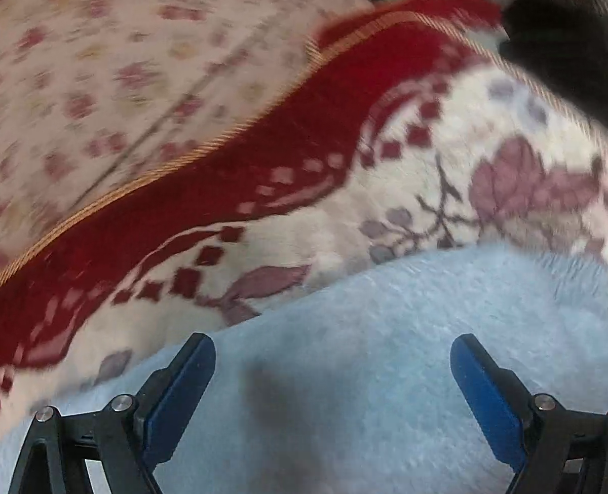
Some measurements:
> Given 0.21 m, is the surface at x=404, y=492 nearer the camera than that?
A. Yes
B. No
A
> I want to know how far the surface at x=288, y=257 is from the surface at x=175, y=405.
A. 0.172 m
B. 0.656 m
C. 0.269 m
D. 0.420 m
A
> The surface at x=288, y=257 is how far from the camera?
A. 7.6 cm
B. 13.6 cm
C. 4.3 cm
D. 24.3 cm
D
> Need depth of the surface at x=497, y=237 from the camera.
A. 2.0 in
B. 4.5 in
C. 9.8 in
C
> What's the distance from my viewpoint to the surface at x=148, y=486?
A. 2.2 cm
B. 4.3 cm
B
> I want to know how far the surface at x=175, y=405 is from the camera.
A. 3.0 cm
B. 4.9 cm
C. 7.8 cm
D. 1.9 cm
C
